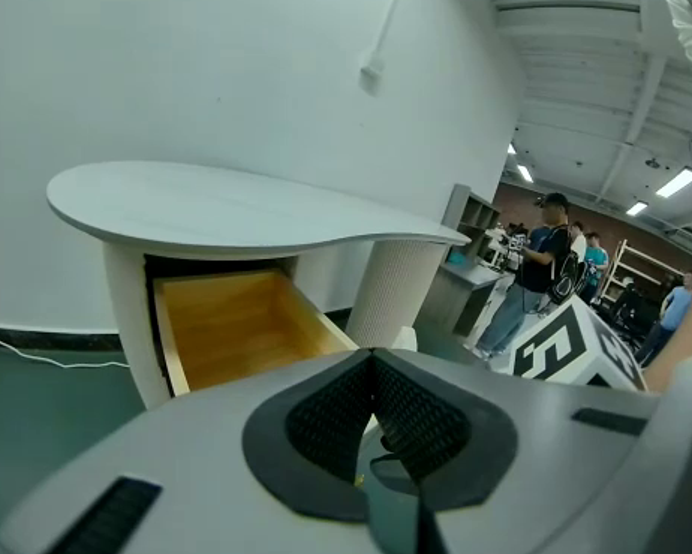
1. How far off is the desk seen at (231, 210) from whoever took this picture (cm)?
I'd estimate 29.1 cm.
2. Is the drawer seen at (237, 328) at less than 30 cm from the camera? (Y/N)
N
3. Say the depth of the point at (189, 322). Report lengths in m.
That's 0.359 m.
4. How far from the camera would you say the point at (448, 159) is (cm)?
Roughly 129.1 cm.
